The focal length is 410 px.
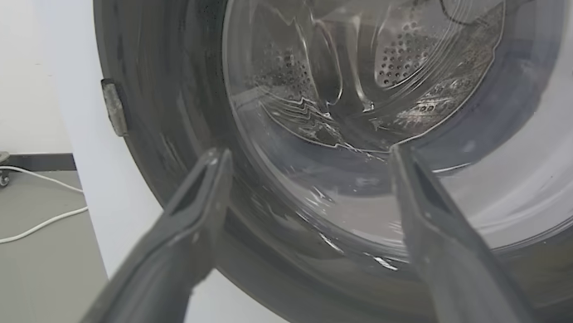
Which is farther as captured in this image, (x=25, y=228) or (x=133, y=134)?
(x=25, y=228)

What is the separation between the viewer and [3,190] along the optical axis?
1.06m

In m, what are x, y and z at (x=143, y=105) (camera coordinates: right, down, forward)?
(-0.118, -0.047, 0.344)

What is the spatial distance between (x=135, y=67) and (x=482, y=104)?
1.157 feet

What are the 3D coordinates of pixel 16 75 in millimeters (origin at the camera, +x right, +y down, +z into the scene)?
(-636, -203, 989)

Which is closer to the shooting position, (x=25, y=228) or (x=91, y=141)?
(x=91, y=141)

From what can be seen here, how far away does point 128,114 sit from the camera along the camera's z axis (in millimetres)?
346

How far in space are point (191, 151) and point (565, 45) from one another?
37.5 cm

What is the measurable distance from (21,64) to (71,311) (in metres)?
0.59

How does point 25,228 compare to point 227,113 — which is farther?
point 25,228

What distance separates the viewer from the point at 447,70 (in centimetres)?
43.1

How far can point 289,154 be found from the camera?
0.44 meters

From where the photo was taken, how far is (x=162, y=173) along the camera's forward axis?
0.38m

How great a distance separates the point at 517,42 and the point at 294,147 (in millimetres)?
254

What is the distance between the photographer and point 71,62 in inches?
14.04

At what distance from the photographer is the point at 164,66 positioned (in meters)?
0.34

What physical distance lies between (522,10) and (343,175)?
245 mm

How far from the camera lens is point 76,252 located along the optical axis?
2.867 ft

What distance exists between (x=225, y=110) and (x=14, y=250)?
747 mm

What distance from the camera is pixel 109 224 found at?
17.72 inches

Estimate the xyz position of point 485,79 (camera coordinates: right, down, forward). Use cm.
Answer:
(21.7, -8.9, 42.5)
